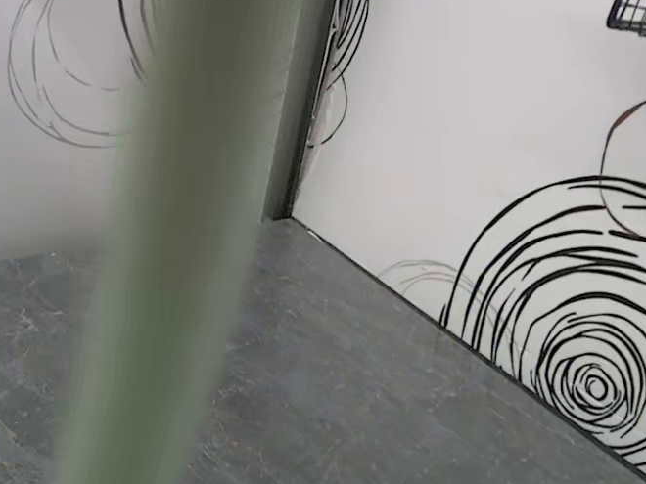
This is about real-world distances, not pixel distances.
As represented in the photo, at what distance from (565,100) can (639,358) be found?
22.4 cm

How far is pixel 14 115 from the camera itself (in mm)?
627

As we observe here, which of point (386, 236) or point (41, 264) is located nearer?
point (41, 264)

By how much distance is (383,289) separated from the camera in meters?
0.75

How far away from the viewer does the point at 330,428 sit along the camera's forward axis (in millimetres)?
527

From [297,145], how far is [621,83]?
0.40 metres

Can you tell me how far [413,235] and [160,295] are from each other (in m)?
0.73

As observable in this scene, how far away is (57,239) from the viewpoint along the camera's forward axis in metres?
0.72

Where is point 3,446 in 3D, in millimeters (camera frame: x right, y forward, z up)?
(-220, 417, -132)

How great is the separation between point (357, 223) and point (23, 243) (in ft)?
1.33

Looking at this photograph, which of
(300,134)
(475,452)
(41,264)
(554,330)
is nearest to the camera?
(475,452)

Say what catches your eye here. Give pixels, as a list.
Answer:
- blurred mint strand (179,175)

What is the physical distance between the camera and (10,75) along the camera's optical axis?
2.004 ft

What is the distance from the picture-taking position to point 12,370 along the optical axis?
1.576 ft

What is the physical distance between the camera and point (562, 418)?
0.67 m

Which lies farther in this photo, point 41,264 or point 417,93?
point 417,93

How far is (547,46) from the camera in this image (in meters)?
0.66

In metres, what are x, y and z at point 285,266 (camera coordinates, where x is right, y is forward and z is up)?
(-0.049, 0.743, -0.027)
